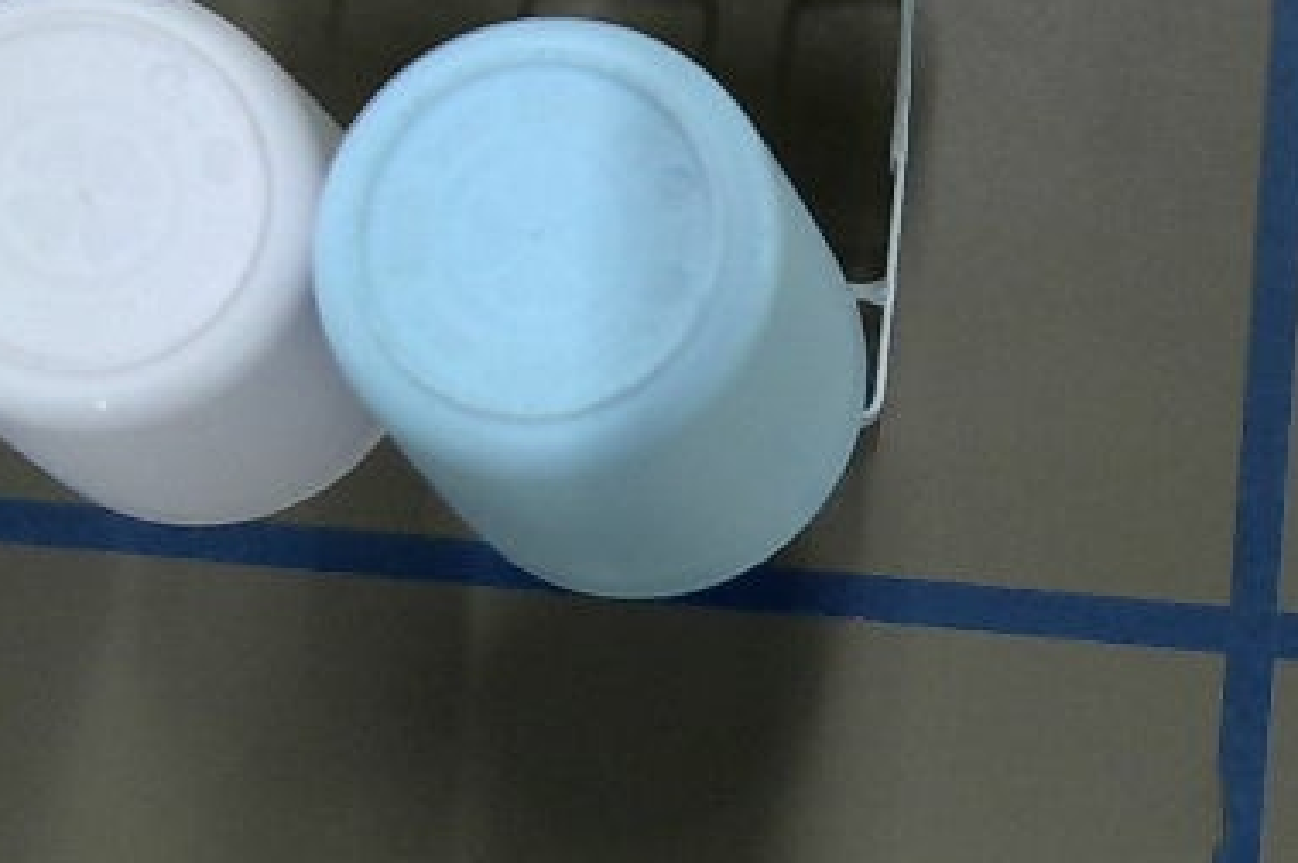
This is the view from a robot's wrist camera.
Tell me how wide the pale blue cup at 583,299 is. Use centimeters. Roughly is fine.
about 6 centimeters

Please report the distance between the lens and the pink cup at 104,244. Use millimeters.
about 192 millimeters

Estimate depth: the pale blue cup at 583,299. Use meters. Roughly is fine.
about 0.19 meters

